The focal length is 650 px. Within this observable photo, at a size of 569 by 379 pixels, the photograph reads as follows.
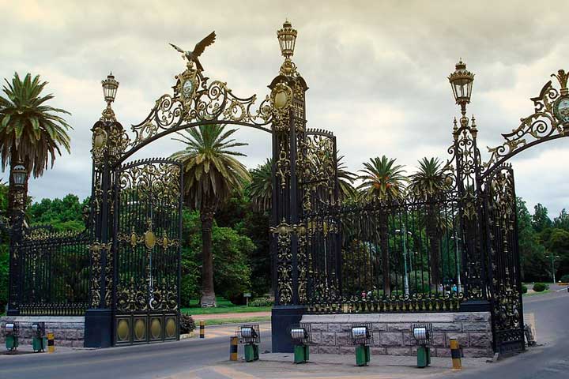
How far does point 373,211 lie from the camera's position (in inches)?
617

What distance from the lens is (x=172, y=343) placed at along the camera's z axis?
73.0 feet

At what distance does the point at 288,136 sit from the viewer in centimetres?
1753

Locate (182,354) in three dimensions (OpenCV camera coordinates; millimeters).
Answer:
(-2920, 4702, 18453)

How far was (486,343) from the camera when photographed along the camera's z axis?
1379 cm

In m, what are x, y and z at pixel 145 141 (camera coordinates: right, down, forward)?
(-4.58, -1.57, 21.25)

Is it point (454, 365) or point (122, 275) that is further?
point (122, 275)

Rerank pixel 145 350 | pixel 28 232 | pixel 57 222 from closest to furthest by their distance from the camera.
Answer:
pixel 145 350 → pixel 28 232 → pixel 57 222

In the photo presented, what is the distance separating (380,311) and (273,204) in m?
4.35

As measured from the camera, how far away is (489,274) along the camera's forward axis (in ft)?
46.4

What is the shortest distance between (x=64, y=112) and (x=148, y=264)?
20155 millimetres

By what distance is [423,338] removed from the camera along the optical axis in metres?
13.2

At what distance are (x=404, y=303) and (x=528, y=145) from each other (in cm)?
456

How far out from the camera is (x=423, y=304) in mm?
14547

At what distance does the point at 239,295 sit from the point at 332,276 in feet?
149

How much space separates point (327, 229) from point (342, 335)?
278 centimetres

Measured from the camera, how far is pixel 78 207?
205 feet

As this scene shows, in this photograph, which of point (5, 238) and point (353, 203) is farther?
point (5, 238)

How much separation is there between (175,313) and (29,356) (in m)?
5.20

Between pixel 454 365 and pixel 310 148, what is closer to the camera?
pixel 454 365

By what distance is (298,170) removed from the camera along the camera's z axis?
57.1 ft

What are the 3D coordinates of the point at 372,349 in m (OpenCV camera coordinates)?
(2.04, 3.71, 15.00)

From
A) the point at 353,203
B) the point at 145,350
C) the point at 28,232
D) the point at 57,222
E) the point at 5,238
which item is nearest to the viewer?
the point at 353,203
